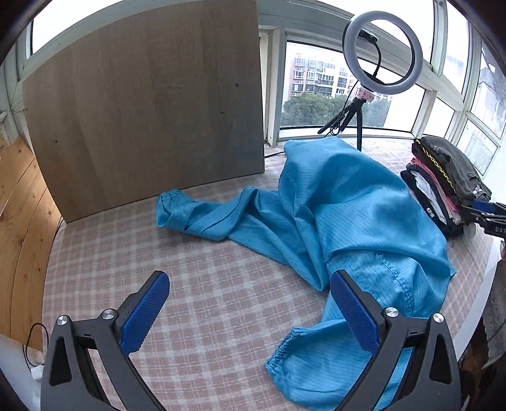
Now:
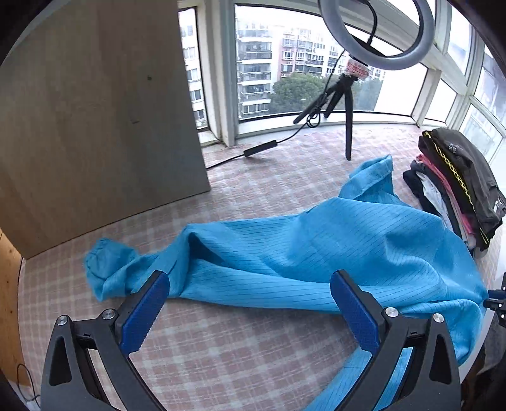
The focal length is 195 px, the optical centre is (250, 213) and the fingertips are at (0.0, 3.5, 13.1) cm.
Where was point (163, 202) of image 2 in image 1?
[229, 177]
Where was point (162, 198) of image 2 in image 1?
[229, 174]
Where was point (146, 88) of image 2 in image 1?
[234, 91]
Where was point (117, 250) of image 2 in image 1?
[187, 199]
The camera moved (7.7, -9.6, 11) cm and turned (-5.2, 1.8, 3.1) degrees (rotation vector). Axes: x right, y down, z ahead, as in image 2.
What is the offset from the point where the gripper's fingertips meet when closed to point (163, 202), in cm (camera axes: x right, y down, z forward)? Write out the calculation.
Same point in image 1: (229, 177)
Lens distortion: too large to triangulate
Depth by eye ~ 28.4 cm
Right of the camera ~ -13.6 cm
Down from the camera ~ -1.7 cm
Offset = (right, down, depth) - fingertips = (-13.6, -1.7, 28.4) - (0.0, 3.5, 13.1) = (-13.6, -5.2, 15.3) cm
Between the fingers? no
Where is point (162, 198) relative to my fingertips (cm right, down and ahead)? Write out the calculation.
Same point in image 1: (229, 174)
Lens distortion: too large to triangulate
Depth by eye ~ 27.7 cm
Right of the camera ~ -13.6 cm
Down from the camera ~ -2.3 cm
Offset = (right, down, depth) - fingertips = (-13.6, -2.3, 27.7) - (0.0, 3.5, 13.1) = (-13.6, -5.8, 14.6) cm
Between the fingers? no
